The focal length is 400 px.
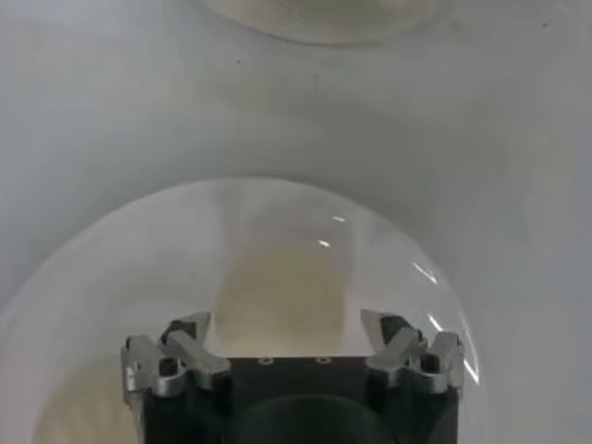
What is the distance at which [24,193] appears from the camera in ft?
0.723

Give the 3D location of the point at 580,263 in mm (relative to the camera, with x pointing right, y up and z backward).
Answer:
(216, -32, -317)

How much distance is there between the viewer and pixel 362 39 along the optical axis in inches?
10.60

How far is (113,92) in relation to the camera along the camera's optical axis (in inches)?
9.17

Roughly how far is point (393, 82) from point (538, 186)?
136 mm

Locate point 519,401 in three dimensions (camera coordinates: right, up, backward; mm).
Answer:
(165, -133, -303)

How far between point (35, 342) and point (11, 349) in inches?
0.51

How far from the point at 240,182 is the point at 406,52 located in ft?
0.484

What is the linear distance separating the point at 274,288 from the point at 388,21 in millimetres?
195

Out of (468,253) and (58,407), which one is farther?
(468,253)

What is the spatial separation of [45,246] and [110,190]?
0.050m

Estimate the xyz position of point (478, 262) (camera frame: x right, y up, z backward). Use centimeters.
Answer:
(13.0, -2.9, -29.4)

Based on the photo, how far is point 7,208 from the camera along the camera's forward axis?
0.716ft

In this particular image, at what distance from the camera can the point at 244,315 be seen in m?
0.246

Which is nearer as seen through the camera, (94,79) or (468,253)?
(94,79)

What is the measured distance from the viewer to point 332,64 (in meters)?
0.267

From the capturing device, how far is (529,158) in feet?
1.002

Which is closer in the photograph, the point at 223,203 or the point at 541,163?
the point at 223,203

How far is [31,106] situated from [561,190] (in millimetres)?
368

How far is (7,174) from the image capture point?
0.218 metres

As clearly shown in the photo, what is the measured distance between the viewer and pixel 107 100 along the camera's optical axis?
232 millimetres
